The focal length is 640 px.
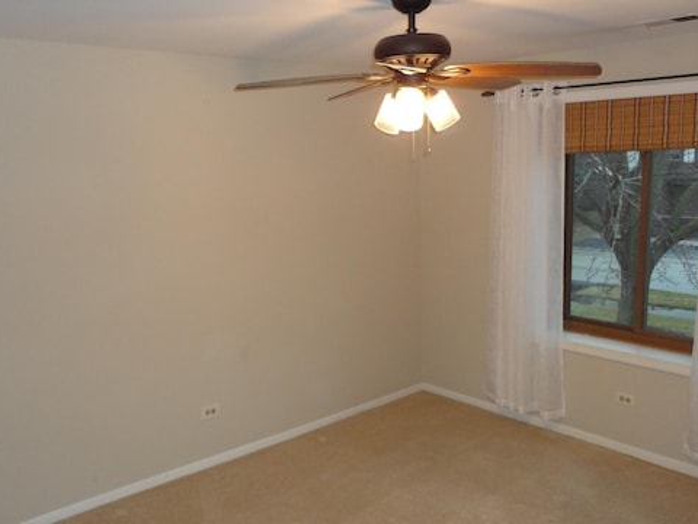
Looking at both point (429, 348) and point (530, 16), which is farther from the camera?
point (429, 348)

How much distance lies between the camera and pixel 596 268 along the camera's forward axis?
167 inches

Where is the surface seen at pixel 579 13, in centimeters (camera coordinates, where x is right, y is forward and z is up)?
(96, 273, 104)

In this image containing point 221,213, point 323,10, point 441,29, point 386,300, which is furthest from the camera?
point 386,300

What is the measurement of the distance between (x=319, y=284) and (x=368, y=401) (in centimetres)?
103

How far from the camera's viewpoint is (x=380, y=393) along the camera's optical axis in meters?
4.75

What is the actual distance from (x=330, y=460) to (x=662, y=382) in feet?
6.48

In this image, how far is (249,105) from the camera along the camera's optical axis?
371cm

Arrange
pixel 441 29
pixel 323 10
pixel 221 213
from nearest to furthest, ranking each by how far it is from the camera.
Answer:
pixel 323 10, pixel 441 29, pixel 221 213

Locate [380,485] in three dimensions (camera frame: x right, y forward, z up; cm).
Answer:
(17, 357, -124)

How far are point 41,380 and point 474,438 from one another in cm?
263

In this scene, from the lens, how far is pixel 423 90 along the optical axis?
2211 millimetres

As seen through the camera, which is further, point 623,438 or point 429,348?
point 429,348

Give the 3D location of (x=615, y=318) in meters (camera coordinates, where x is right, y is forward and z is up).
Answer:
(1.70, 4.17, -0.36)

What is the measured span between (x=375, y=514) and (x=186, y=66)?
2.56 metres

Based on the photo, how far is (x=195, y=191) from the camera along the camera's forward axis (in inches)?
139

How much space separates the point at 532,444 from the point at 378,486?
3.72ft

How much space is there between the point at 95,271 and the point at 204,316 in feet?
2.31

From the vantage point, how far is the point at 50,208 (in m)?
3.02

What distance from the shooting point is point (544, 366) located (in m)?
4.10

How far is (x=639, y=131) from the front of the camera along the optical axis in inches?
144

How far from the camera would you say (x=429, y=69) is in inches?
82.4
